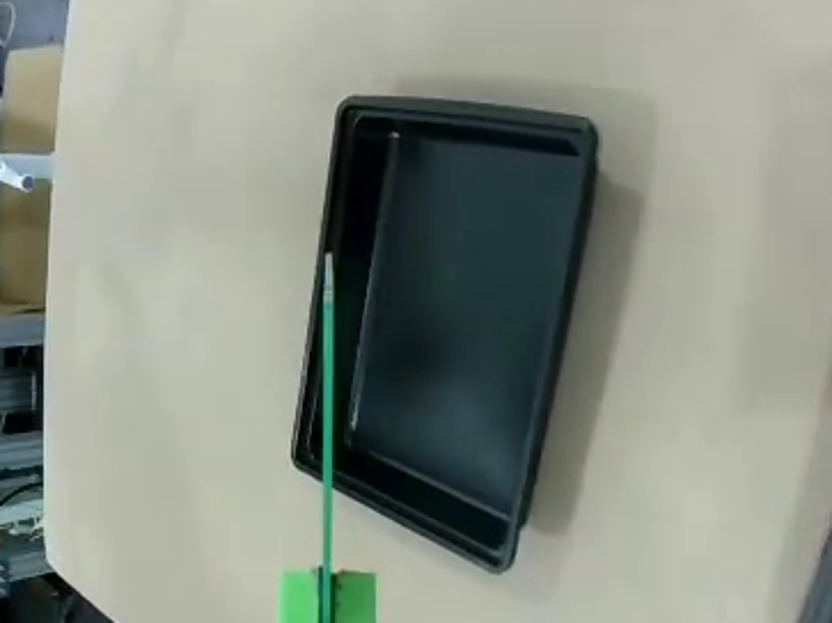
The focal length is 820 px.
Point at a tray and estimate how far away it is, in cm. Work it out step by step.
Position in the image: (459, 202)
Edge pixels: (411, 527), (472, 105)
Span in the image = √((472 − 411)² + (527 − 105)²) = 426 px
True span ≈ 18.9 cm
Depth = focal length × true span / span in the image = 820 × 18.9 / 426 = 36.4 cm
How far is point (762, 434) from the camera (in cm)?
28.0
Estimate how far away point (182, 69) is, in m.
0.511
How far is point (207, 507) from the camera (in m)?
0.531
